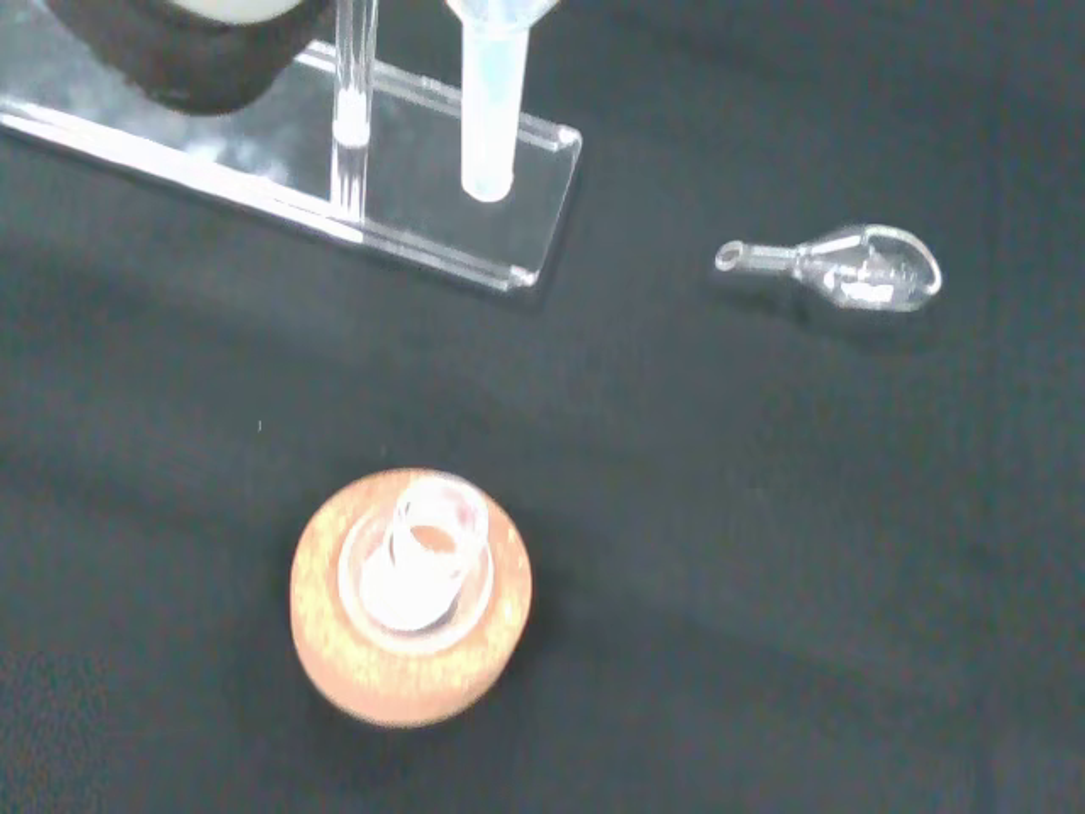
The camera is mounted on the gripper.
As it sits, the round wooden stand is 38 mm tall.
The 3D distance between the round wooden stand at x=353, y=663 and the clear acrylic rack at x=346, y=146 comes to 248 mm.
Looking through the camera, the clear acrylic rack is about 468 mm away.
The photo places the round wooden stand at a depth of 322 mm.
